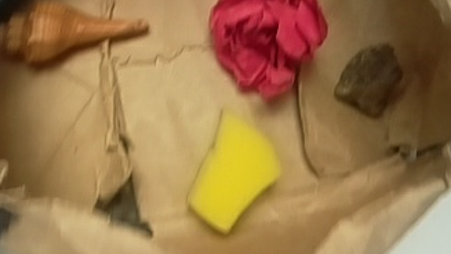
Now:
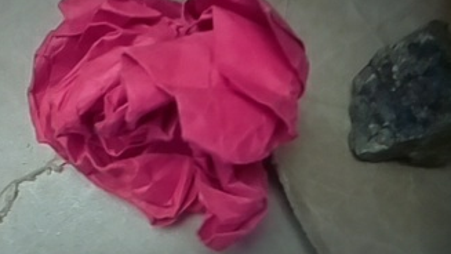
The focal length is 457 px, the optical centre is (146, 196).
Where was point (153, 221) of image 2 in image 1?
[238, 84]
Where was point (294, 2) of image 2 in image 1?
[335, 18]
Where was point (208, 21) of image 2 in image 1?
[297, 5]
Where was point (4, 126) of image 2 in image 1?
[185, 21]
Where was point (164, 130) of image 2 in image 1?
[266, 38]
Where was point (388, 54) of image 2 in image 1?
[363, 51]
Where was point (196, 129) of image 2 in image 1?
[281, 37]
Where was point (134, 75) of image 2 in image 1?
[267, 11]
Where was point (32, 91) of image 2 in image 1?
[215, 6]
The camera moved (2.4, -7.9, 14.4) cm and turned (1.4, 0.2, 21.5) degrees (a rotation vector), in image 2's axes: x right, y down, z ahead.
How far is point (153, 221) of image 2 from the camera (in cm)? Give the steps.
Match in image 1: (238, 84)
Lens distortion: small
With the camera's turn undone = (238, 84) rotated by (-1.4, -0.2, -21.5) degrees = (191, 70)
Shift in y = 70 - 221 = -151 px
Pixels from centre = 70 - 196 = -126 px
Depth = (focal length * move down - pixels from centre * move ahead) / shift = (457 * (-7.9) - (-126) * 14.4) / (-151) = (-3610.3 - (-1814.4)) / (-151) = -1795.9 / (-151) = 11.9 cm
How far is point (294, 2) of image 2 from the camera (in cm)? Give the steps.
Match in image 1: (335, 18)
Lens distortion: too large to triangulate
Depth by eye ~ 13.1 cm
